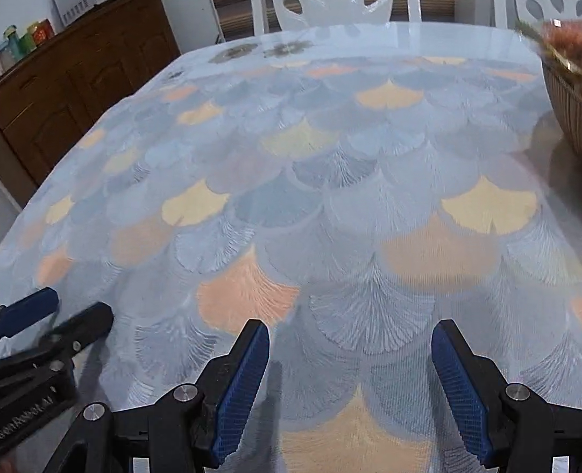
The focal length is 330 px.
The spot at (125, 401) closer than the spot at (548, 366)? Answer: No.
So how far is the spot at (125, 401) from the spot at (307, 288) in metres? Answer: 0.115
What depth would a depth sensor at the camera report for the spot at (236, 386) in metres? Answer: 0.085
Quick one: depth of the spot at (93, 194) in metres? Answer: 0.284
Out of the spot at (526, 309) and the spot at (505, 420), which is closer in? Answer: spot at (505, 420)
I'm wondering how far the spot at (93, 194) is from the spot at (236, 386). In metres, please. Answer: 0.281
How far is the spot at (526, 309) from the spot at (548, 366) in metres? Answer: 0.029
